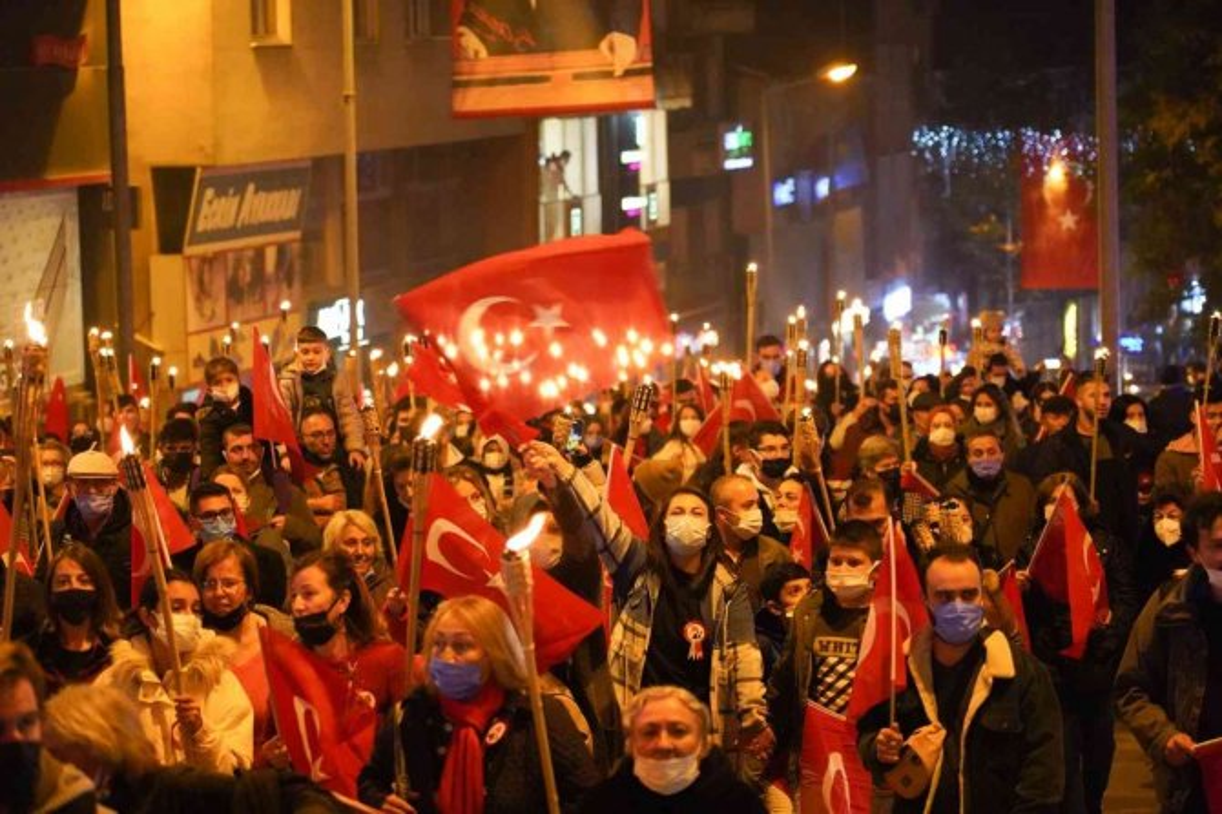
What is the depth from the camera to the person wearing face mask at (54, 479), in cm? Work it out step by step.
Opposite edges: (53, 438), (53, 511)
True size across the view ≈ 35.8 cm
Size in the image = 511 − 438 = 73 px
Focal length ≈ 2790 px
Depth = focal length × true size / size in the image = 2790 × 35.8 / 73 = 1368.2 cm
